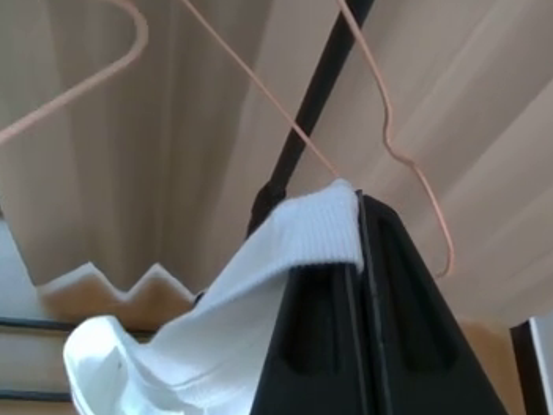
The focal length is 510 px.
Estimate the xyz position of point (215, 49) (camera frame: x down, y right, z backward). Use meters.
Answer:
(-0.197, -0.076, -0.655)

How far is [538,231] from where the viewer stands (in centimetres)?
98.0

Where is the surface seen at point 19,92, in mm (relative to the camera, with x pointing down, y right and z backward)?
(-166, -371, -769)

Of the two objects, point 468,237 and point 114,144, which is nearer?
point 114,144

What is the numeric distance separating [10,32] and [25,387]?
0.769 meters

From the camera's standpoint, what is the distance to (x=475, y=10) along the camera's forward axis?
1.857ft

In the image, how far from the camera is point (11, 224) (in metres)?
0.990

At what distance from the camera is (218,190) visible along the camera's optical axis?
877mm

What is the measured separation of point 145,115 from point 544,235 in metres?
0.791

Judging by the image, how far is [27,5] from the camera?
0.673m

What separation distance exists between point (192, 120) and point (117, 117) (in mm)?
109

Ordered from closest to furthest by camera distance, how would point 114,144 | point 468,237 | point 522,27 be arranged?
1. point 522,27
2. point 114,144
3. point 468,237

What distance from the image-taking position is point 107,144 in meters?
0.790

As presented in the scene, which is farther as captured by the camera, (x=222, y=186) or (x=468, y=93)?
(x=222, y=186)

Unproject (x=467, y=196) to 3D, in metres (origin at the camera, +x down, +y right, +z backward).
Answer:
(-0.019, 0.339, -0.881)

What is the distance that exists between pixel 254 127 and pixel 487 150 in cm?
36.1

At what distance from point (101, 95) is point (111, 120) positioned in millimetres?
53

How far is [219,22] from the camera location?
24.25 inches

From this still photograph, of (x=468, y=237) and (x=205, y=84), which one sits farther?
(x=468, y=237)

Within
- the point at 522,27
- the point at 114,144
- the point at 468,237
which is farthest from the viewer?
the point at 468,237

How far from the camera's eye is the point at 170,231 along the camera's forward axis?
1.100 m

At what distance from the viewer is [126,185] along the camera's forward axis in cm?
90.6

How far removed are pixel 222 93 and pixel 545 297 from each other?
1018 mm
